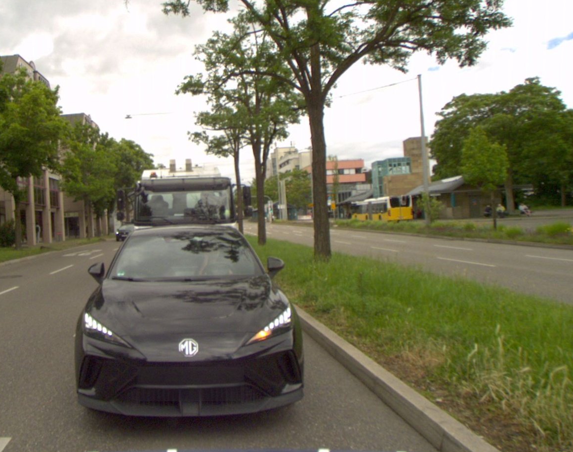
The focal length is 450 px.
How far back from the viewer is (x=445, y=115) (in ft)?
167

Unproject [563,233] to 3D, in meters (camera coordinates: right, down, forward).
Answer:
(10.76, 0.31, 22.14)

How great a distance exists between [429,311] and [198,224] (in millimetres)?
4415

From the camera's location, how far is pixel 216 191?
30.2ft

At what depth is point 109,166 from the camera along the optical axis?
3533 centimetres

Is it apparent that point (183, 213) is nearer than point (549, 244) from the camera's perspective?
Yes

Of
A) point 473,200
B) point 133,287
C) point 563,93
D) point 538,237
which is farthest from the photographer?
point 473,200

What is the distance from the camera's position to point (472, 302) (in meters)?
7.82

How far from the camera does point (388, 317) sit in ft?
20.6

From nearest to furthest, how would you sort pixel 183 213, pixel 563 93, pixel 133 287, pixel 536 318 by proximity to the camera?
pixel 133 287 → pixel 536 318 → pixel 183 213 → pixel 563 93

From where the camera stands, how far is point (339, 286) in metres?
8.63

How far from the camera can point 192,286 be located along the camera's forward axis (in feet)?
14.4

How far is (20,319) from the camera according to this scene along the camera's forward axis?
24.1 feet

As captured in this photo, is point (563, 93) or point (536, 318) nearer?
point (536, 318)

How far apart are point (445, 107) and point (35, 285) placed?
47452 millimetres

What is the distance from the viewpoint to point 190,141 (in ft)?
69.1

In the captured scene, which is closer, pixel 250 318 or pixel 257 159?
pixel 250 318

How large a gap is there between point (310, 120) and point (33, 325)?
8628 millimetres

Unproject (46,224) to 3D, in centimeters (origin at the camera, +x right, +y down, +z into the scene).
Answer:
(-2186, -16, 3675)

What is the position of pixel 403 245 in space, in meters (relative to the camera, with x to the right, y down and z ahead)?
(5.18, 0.99, 24.26)

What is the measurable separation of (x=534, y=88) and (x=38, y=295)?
154 feet

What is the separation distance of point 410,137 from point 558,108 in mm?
28702

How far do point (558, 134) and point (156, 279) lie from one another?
47241 millimetres
